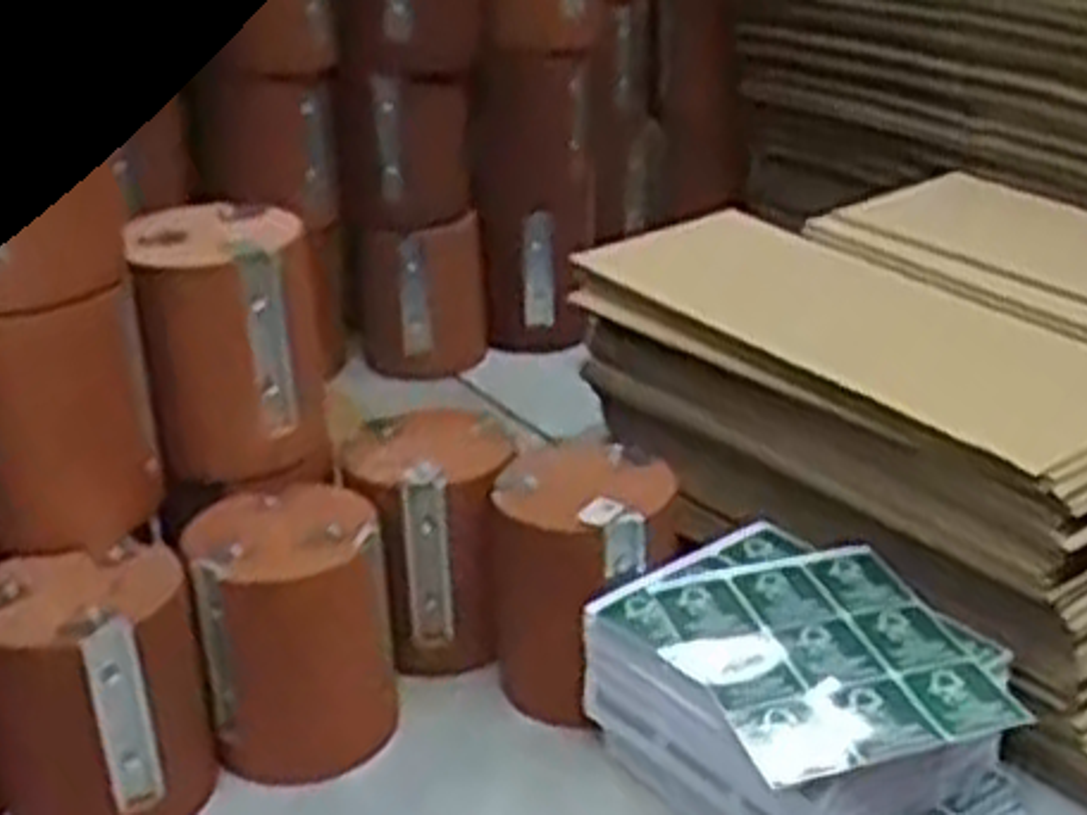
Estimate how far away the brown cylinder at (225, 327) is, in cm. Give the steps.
Opposite edges: (206, 204), (261, 480)
True size: about 12.2 cm
Apparent size = sqrt((261 - 206)^2 + (480 - 204)^2) = 281 px
Focal length: about 1510 px
Distance = focal length * true size / apparent size = 1510 * 12.2 / 281 = 65.6 cm
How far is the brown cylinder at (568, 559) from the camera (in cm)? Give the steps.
Opposite edges: (579, 440), (579, 728)
True size: about 12.6 cm
Apparent size = 728 - 440 = 288 px
Distance = focal length * true size / apparent size = 1510 * 12.6 / 288 = 66.1 cm
